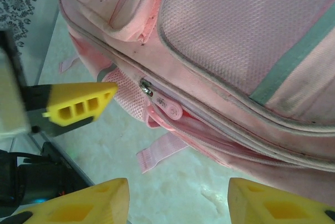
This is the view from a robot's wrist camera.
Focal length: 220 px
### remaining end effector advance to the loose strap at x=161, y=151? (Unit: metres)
0.138 meters forward.

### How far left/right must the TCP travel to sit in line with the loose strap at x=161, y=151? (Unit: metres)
Around 0.019 meters to the left.

